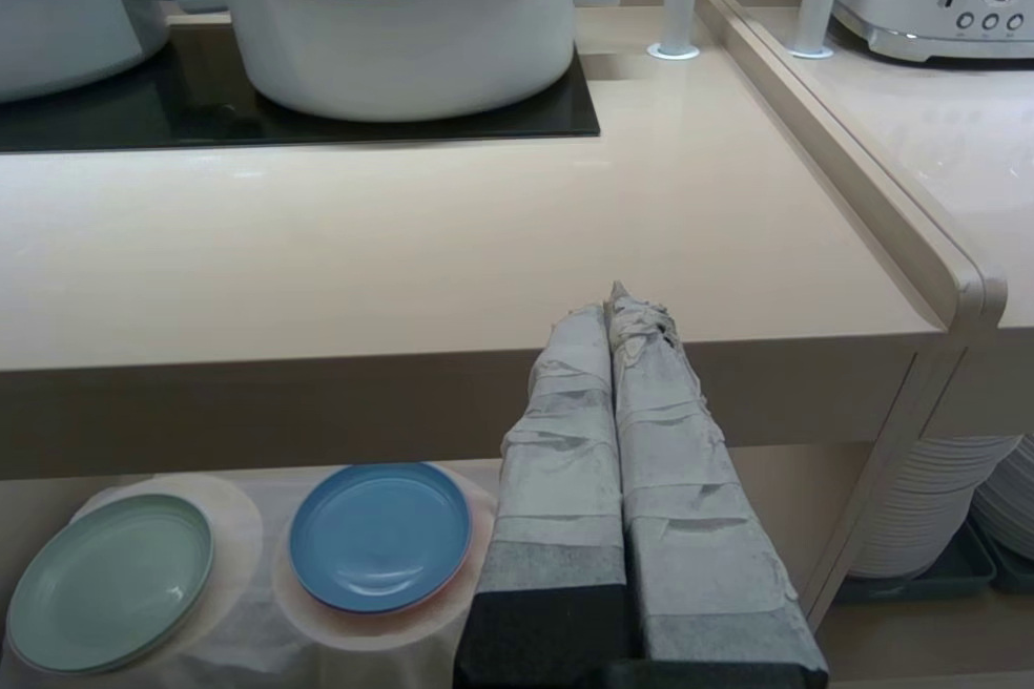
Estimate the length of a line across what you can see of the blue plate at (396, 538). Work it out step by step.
Real size ≈ 19.1 cm
Edge pixels: (289, 541), (469, 536)
Size in the image = √((469 - 289)² + (541 - 536)²) = 180 px
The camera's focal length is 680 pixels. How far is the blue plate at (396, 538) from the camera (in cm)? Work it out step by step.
Depth = focal length × real size / size in the image = 680 × 19.1 / 180 = 72.2 cm
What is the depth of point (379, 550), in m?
0.72
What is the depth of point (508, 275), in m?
0.41
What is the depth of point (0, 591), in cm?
68.3
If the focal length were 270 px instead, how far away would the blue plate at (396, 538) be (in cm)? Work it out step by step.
Depth = focal length × real size / size in the image = 270 × 19.1 / 180 = 28.6 cm
